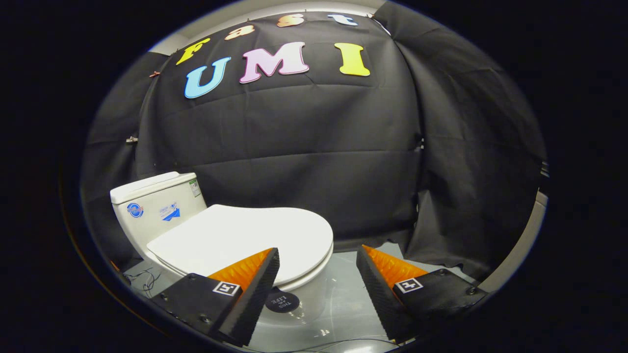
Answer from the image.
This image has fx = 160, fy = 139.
What's the depth to the surface at (281, 66), in centimeters? Answer in JSON.
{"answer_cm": 58.5}
How far does the camera sit from the surface at (397, 120), in centimeters? Answer in JSON.
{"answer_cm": 69.2}
From the camera's point of view, is the surface at (196, 106) more than 140 centimetres away? Answer in JSON.
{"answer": false}
At what distance from the camera does the surface at (299, 101) appear, in centimeters? Answer in JSON.
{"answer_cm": 64.6}
I want to know how far the surface at (225, 188) is from the camera. Answer in centimeters. Answer in JSON.
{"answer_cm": 70.5}
distance camera the surface at (270, 150)
Answer in centimeters. Answer in JSON.
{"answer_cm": 68.9}
Distance of the surface at (262, 190) from camera < 30 centimetres? Answer in JSON.
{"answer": false}
Could you work out the distance between the surface at (281, 66) and the surface at (225, 188), in centimeters? Answer in JSON.
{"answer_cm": 76.1}
